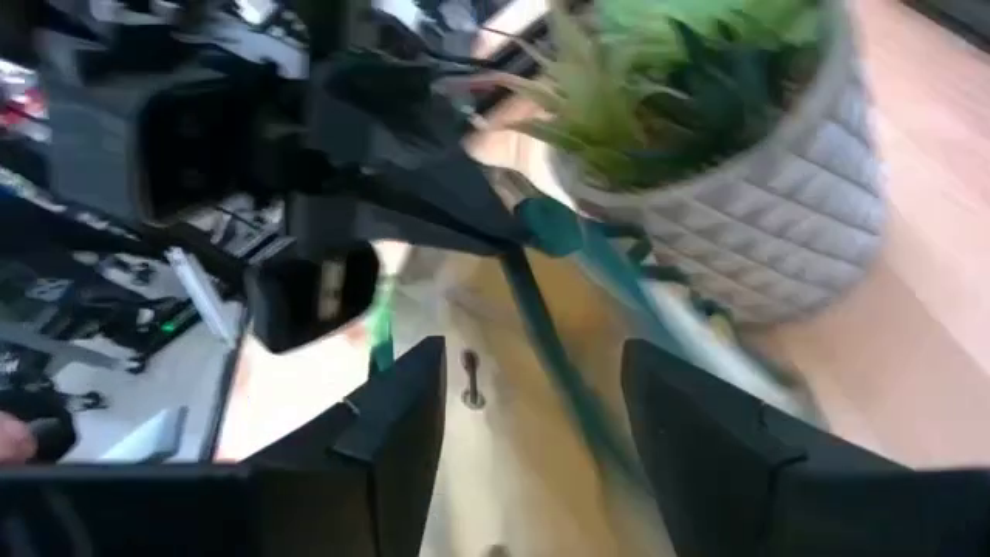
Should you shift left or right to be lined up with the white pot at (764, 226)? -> right
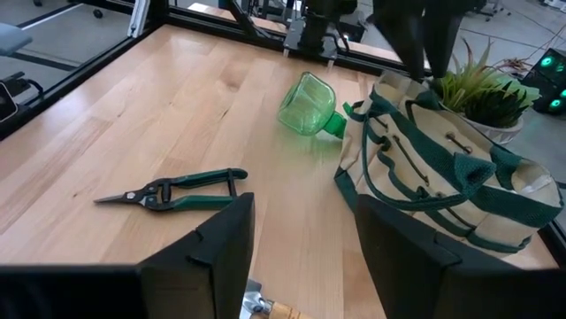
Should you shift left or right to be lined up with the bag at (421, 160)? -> right
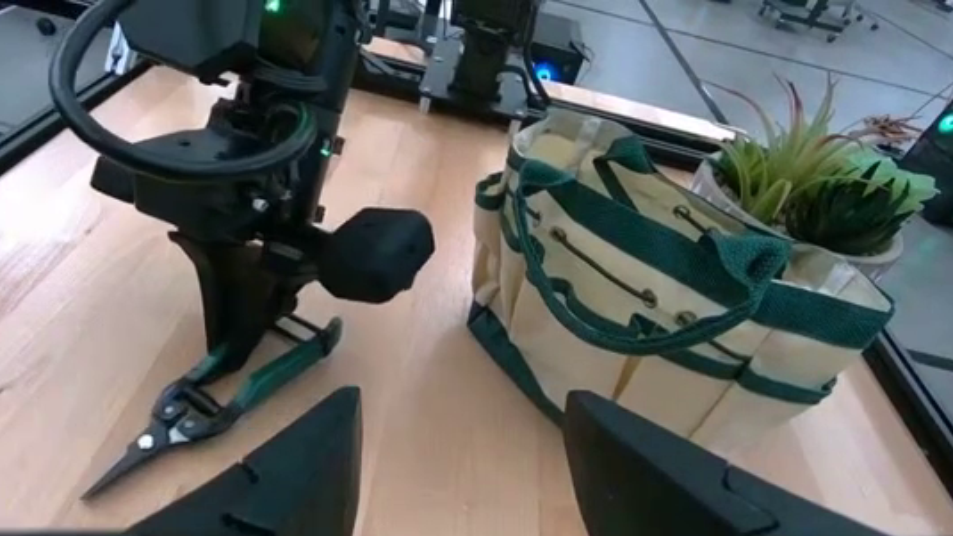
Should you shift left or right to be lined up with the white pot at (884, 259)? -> right
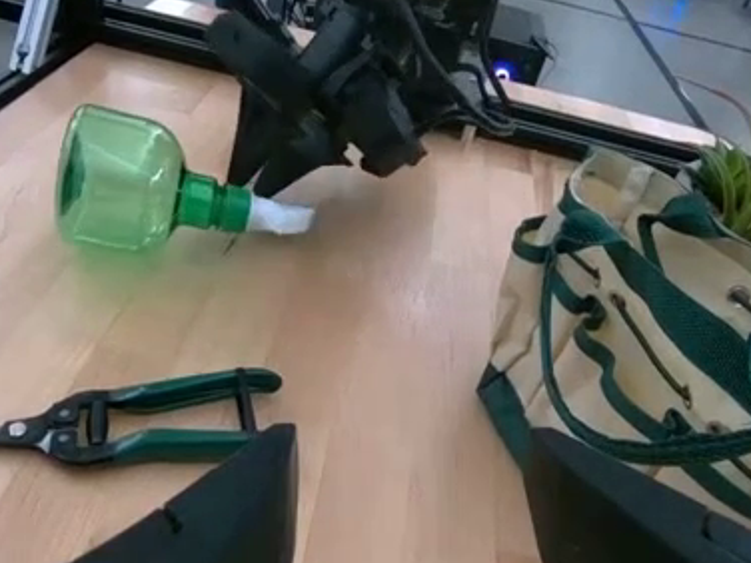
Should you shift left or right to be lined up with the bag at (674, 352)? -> right
